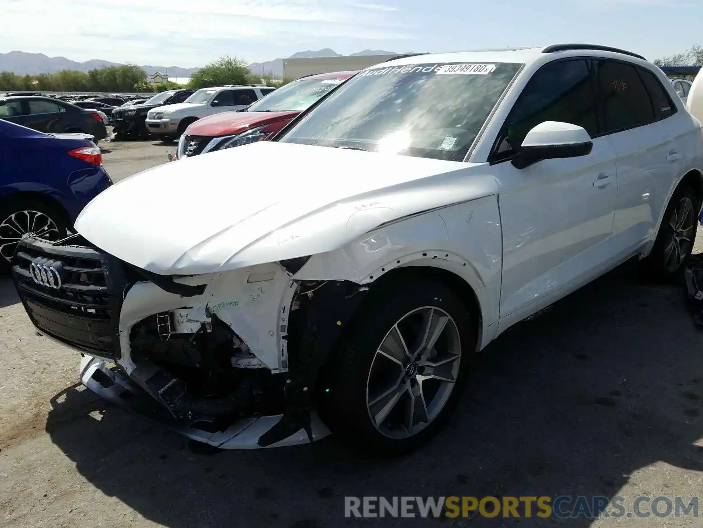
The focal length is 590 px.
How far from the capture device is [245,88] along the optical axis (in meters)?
18.9

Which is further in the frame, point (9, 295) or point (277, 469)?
point (9, 295)

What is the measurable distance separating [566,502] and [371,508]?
844mm

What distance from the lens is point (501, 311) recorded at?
3028 millimetres

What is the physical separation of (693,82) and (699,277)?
23.0 ft

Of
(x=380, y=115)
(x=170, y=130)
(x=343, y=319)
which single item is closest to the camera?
(x=343, y=319)

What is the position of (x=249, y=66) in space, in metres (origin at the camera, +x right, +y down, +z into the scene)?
(-12.45, -24.10, 71.96)

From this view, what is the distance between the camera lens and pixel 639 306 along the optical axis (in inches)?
183

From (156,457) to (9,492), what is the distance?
2.08 ft

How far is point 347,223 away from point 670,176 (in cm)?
317

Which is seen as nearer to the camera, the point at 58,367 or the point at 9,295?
the point at 58,367

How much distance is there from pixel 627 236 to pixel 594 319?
0.72 m

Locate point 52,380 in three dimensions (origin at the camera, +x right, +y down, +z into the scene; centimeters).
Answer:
(-184, 72, 363)

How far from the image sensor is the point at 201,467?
9.15 ft

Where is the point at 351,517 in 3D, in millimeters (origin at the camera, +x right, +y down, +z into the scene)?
(-1, 1065, 2465)

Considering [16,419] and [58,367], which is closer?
[16,419]

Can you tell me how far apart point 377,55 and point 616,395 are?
54835mm

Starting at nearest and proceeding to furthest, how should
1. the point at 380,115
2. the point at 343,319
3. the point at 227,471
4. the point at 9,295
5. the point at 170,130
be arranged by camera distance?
the point at 343,319 < the point at 227,471 < the point at 380,115 < the point at 9,295 < the point at 170,130

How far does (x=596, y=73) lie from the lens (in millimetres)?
3858

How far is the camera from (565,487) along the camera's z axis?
8.56 ft

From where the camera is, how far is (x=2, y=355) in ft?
13.0

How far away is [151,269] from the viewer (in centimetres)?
226

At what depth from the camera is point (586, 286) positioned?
406 cm
